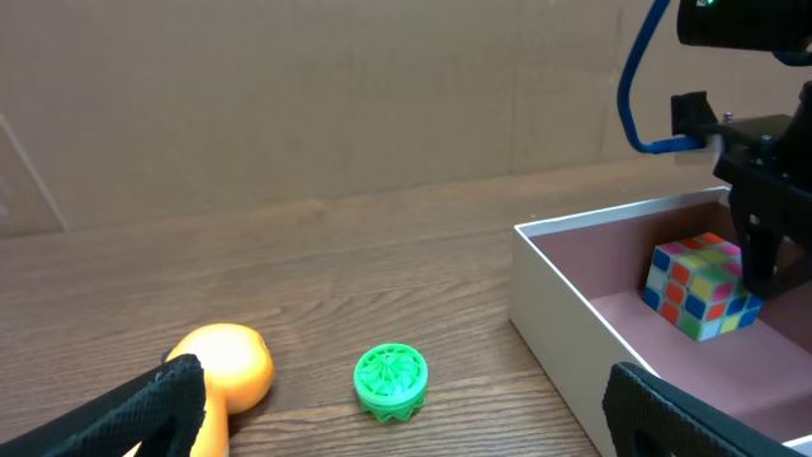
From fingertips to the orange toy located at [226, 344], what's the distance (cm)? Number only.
21.7

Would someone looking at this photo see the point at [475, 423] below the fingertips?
yes

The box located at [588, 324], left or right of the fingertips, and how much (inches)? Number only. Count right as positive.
+4.0

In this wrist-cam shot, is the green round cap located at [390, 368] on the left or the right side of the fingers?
left

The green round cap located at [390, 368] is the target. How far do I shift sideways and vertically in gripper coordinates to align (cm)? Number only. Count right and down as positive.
[-1.2, +13.9]

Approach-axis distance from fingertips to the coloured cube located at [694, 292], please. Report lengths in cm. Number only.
18.3

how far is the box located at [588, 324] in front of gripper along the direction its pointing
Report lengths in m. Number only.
0.115

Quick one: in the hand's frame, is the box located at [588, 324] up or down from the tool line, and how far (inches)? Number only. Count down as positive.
+3.1

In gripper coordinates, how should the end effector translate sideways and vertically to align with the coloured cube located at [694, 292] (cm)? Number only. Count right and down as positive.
[+21.4, +10.4]

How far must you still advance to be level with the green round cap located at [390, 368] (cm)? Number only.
14.2

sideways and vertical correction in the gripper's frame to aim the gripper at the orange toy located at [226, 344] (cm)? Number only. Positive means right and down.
[-12.0, +11.6]

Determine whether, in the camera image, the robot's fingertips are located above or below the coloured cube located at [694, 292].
below

